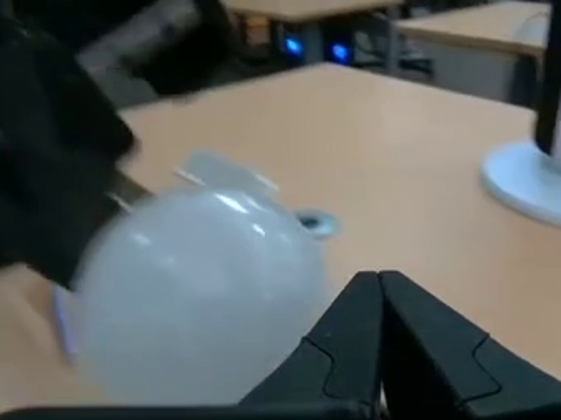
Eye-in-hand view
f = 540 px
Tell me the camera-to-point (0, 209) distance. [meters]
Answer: around 0.166 m
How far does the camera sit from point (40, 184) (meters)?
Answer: around 0.167 m
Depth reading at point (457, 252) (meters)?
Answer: around 0.631 m
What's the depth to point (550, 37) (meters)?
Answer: around 0.663 m
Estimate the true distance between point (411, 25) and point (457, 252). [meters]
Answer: around 1.353 m
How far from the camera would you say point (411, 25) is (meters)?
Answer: around 1.785 m
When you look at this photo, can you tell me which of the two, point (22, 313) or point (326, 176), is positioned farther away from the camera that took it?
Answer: point (326, 176)
